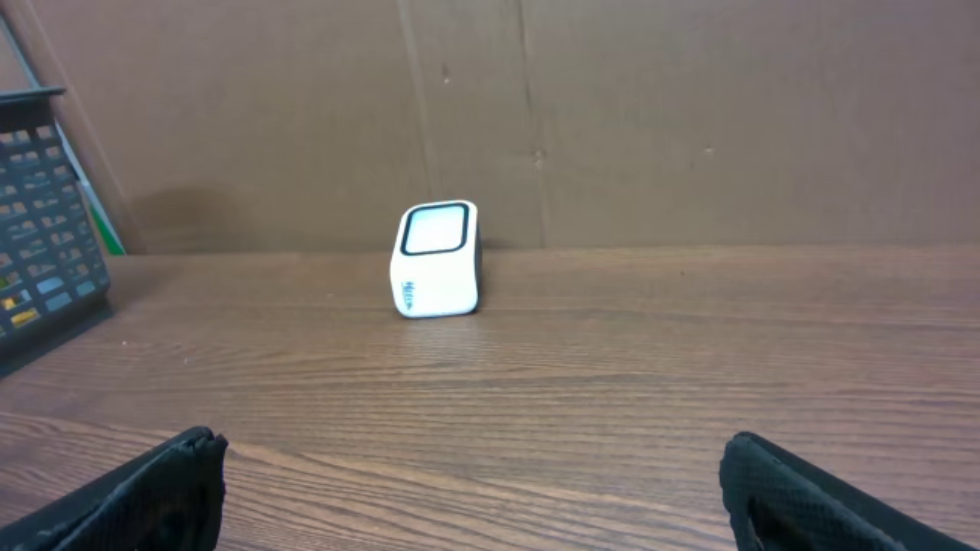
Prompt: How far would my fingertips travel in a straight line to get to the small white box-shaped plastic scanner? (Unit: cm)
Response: ~44.1 centimeters

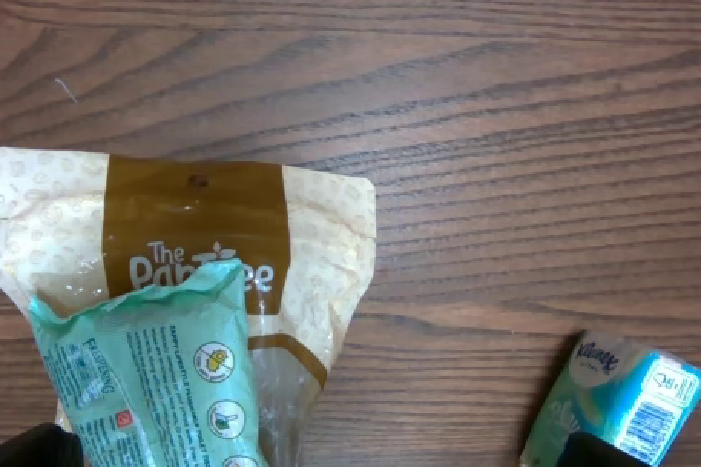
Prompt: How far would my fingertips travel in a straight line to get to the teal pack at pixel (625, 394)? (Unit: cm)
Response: ~15.8 centimeters

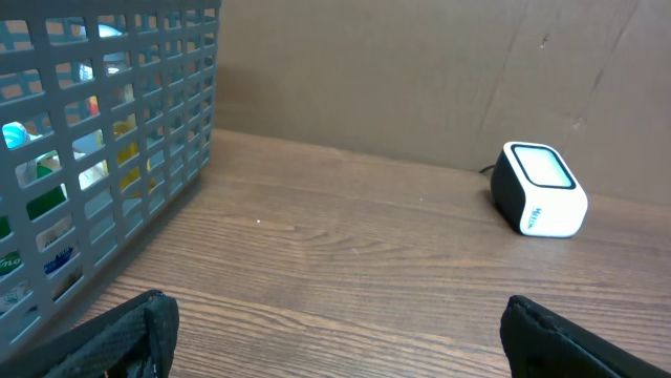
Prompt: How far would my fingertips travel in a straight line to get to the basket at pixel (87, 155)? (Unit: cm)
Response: ~22.0 centimeters

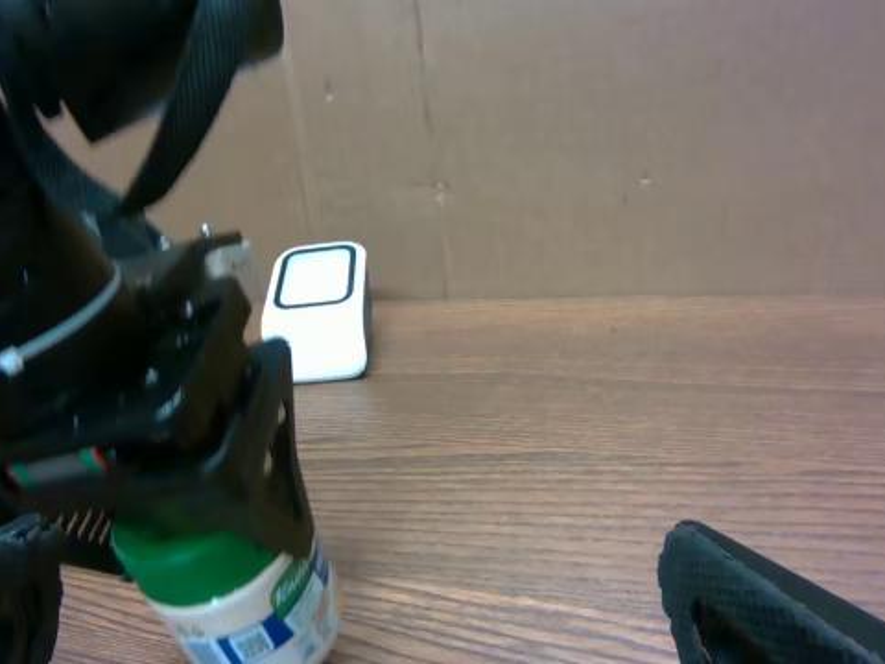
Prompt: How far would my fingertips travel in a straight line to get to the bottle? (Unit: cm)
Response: ~13.3 centimeters

